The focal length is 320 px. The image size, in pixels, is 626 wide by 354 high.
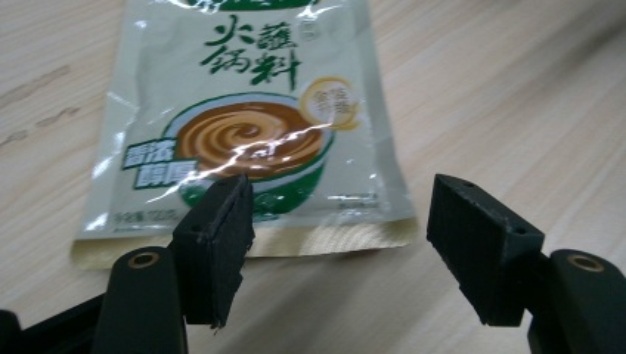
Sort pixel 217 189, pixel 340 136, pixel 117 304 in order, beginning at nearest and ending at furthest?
1. pixel 117 304
2. pixel 217 189
3. pixel 340 136

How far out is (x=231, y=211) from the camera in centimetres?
8.0

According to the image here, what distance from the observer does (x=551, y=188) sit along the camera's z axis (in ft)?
0.49

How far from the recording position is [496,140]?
15.8 centimetres

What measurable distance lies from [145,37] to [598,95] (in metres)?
0.25

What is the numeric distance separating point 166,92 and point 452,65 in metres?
0.15

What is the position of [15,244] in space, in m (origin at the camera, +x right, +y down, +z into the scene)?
(-0.119, 0.027, 0.127)

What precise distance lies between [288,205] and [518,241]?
8.2 centimetres

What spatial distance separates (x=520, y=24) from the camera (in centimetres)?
19.2

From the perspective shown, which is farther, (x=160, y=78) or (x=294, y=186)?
(x=160, y=78)

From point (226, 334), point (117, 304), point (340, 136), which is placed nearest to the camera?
point (117, 304)

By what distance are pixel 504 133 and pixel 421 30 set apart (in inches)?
3.01

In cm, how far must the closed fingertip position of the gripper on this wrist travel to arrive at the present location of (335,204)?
1.9

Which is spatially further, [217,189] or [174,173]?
[174,173]

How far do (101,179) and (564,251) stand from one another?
16.2 centimetres

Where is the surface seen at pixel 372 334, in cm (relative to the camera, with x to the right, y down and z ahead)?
(2.2, 5.9, 11.9)

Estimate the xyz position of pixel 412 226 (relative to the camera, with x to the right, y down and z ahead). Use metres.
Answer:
(0.042, 0.021, 0.135)

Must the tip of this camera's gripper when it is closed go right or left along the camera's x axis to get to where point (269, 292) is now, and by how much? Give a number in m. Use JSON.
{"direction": "left", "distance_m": 0.026}

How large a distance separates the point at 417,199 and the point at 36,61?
202 millimetres

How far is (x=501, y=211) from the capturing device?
74mm

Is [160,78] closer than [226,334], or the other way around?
[226,334]

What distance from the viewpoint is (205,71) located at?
0.15 metres

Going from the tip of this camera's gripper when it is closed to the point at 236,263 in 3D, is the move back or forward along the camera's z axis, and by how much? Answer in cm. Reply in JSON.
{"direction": "back", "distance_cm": 2.9}

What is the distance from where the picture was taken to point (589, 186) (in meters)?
0.15

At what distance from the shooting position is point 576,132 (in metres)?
0.16

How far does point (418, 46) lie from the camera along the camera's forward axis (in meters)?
0.18

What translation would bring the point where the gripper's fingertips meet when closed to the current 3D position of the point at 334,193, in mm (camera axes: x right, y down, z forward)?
(-1, -1, 19)
